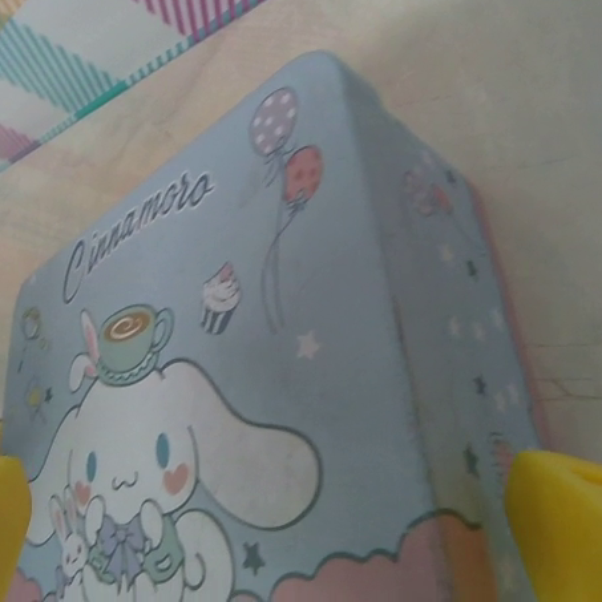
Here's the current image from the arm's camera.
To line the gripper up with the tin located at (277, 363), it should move 0 cm to the right and 1 cm up.
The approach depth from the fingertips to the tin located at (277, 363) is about 2 cm.
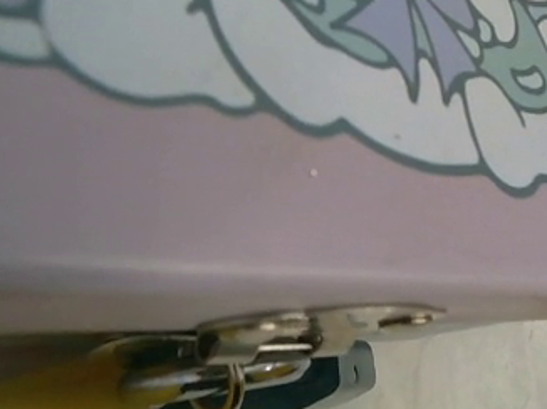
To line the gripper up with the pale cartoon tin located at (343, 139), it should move 0 cm to the left and 5 cm up.
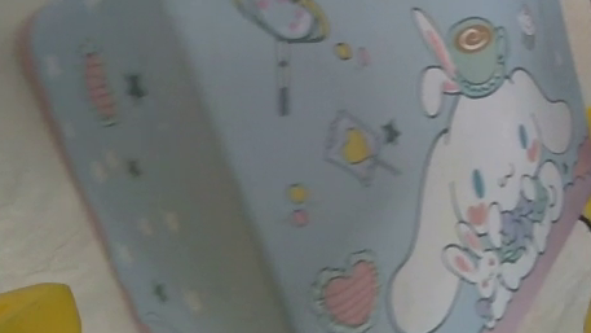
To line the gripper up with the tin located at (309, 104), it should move 0 cm to the left and 3 cm up.
